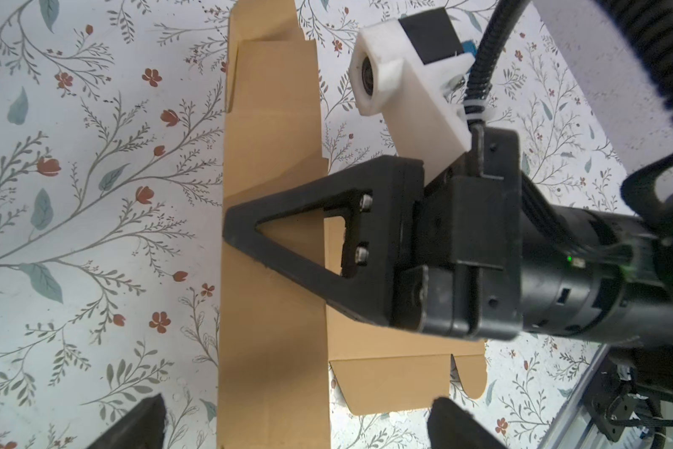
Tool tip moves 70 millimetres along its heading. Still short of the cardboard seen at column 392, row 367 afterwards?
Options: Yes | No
Yes
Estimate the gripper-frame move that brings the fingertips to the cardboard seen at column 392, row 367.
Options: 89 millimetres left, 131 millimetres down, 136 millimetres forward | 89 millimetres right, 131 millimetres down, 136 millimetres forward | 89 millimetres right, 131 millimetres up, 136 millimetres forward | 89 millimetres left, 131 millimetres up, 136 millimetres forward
89 millimetres right, 131 millimetres down, 136 millimetres forward
